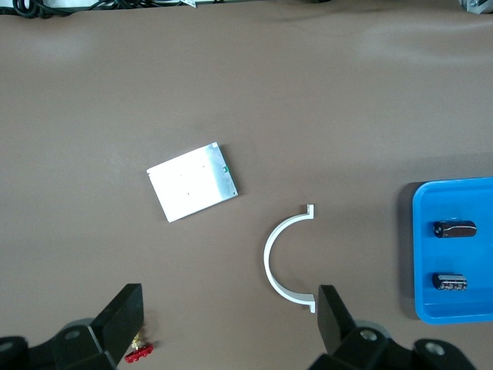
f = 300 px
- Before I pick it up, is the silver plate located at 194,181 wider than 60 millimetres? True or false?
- true
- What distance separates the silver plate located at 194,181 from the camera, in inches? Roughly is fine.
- 20 inches
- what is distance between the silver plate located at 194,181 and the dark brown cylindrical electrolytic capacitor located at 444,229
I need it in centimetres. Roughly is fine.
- 45 centimetres
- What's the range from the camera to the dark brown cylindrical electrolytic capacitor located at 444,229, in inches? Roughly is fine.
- 21 inches
